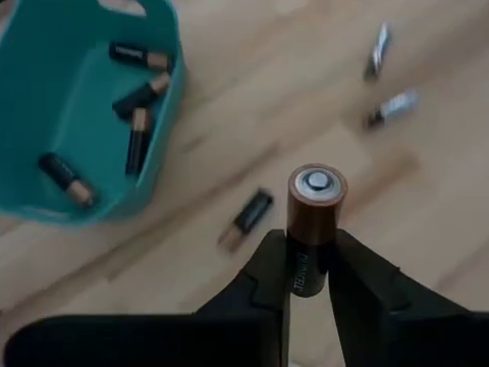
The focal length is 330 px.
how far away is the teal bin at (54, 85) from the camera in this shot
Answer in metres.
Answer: 0.238 m
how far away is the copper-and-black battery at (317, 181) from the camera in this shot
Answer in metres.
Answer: 0.081 m
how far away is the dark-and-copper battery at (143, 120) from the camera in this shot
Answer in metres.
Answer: 0.237 m
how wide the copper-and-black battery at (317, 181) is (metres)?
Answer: 0.013 m
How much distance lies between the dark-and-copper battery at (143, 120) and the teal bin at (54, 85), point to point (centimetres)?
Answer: 7.1 cm
